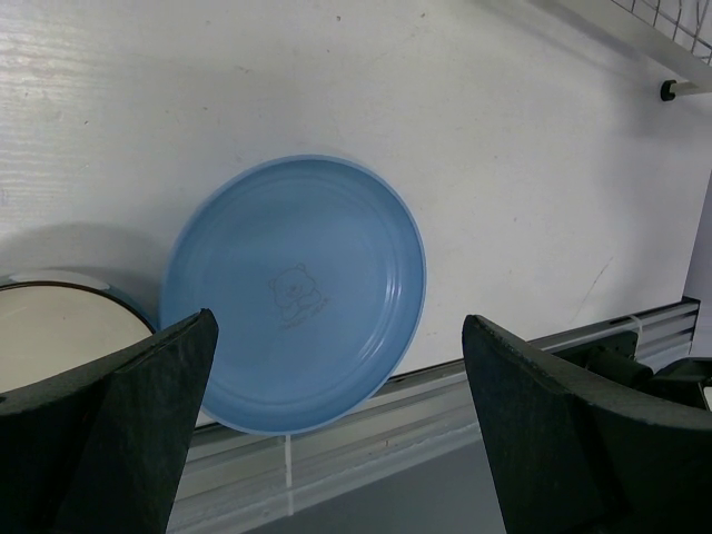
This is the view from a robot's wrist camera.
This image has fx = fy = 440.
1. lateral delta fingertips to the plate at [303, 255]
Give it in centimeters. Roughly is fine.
3 centimeters left
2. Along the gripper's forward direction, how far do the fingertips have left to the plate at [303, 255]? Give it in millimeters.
128 millimeters
